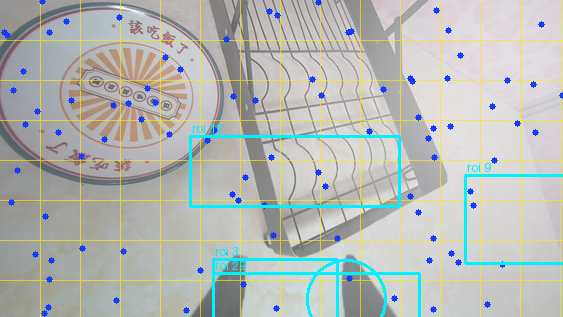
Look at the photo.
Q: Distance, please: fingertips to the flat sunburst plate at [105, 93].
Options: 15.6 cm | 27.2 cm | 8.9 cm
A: 27.2 cm
